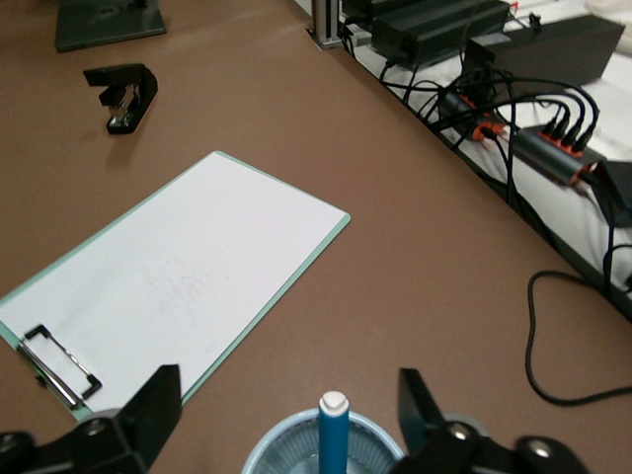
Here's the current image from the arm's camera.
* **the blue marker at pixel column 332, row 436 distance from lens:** 0.19 m
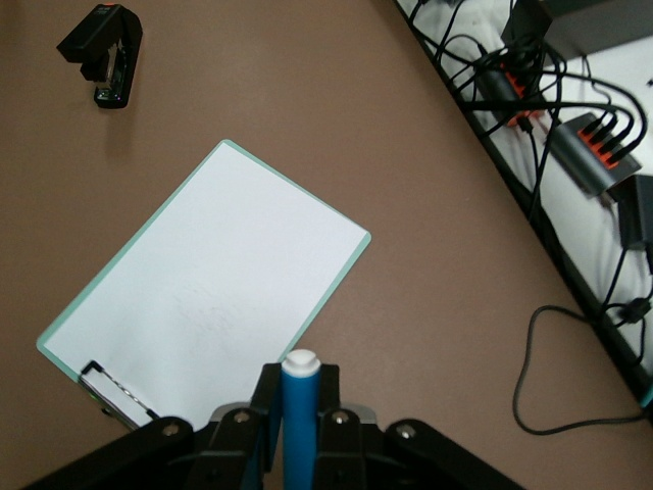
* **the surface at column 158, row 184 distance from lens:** 0.47 m
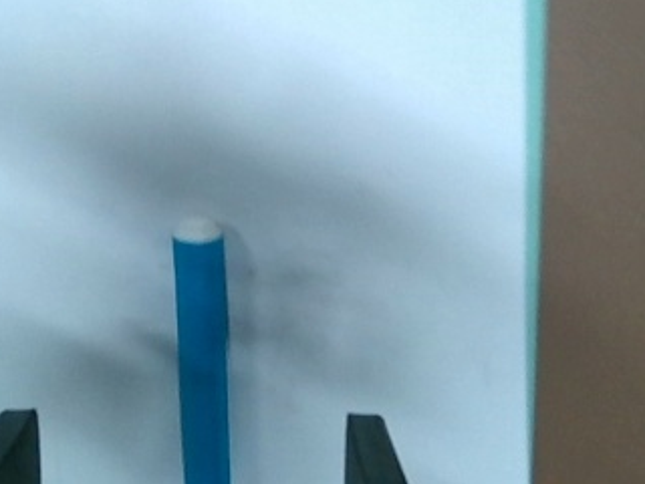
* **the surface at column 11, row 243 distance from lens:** 0.25 m
